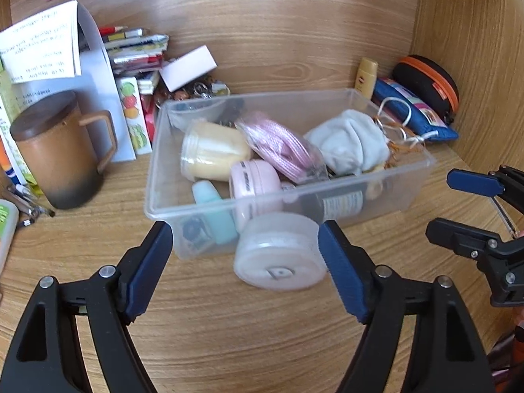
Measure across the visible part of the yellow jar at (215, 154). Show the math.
Real size ≈ 5.6 cm
Opposite edges: (209, 180), (223, 125)
Size in the image = √((223 − 209)² + (180 − 125)²) = 57 px
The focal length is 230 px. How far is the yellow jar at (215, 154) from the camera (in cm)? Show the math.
Depth = focal length × real size / size in the image = 230 × 5.6 / 57 = 22.6 cm
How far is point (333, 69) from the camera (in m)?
0.401
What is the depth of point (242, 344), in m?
0.132
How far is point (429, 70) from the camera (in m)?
0.300
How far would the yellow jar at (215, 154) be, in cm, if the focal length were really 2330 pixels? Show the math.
Depth = focal length × real size / size in the image = 2330 × 5.6 / 57 = 228.9 cm
